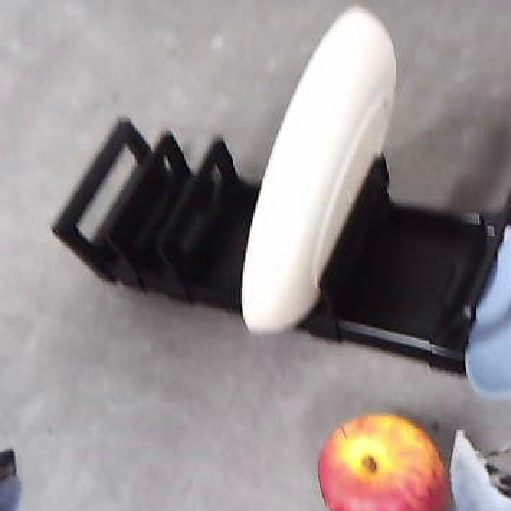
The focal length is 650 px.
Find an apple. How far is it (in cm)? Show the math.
Position in the image: (382, 474)
Opposite edges: (323, 497), (440, 458)
Size in pixels = √((440 - 323)² + (497 - 458)²) = 123 px
Physical size ≈ 6.9 cm
Depth = focal length · physical size / size in pixels = 650 · 6.9 / 123 = 36.5 cm
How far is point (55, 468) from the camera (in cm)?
51.1
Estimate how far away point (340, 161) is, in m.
0.330
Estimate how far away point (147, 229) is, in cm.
54.4
